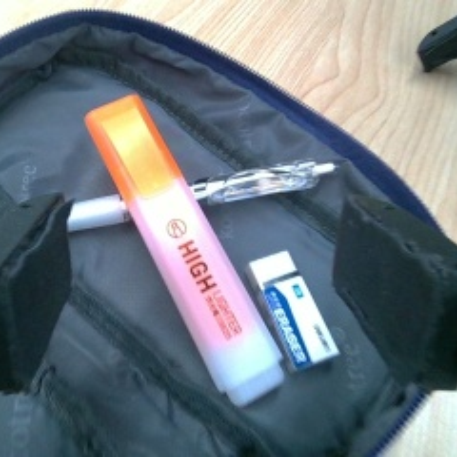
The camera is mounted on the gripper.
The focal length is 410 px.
### From end to end, how long is the orange-capped pink highlighter?
A. 12cm
B. 3cm
C. 6cm
A

### Estimate the camera's range to the white-and-blue eraser.
A. 27cm
B. 46cm
C. 9cm
D. 15cm
D

### would the orange-capped pink highlighter be more than 4cm across
A. No
B. Yes
A

